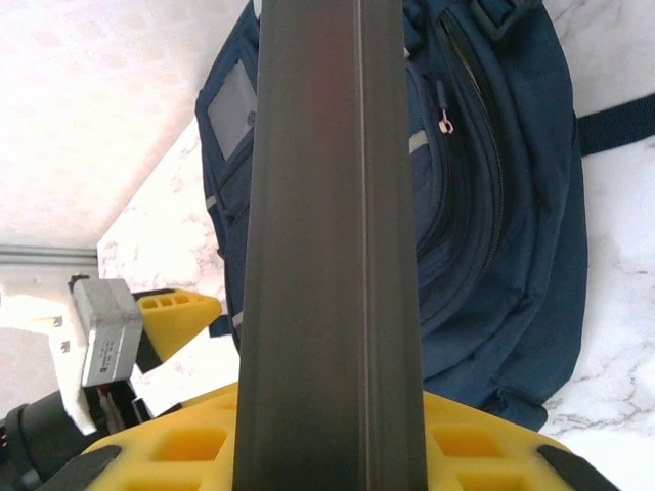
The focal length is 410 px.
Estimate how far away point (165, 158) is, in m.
0.662
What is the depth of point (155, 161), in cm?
68.9
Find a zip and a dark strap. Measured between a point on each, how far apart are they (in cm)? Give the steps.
Zip: pixel (478, 77), depth ≈ 21.8 cm
Dark strap: pixel (621, 125), depth ≈ 23.1 cm
Gap in the image plane ≈ 9.1 cm
Depth gap = 23.1 - 21.8 = 1.3 cm
Straight-line distance = √(gap in the image plane² + depth gap²) = √(9.1² + 1.3²) = 9.2 cm
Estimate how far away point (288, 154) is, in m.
0.067
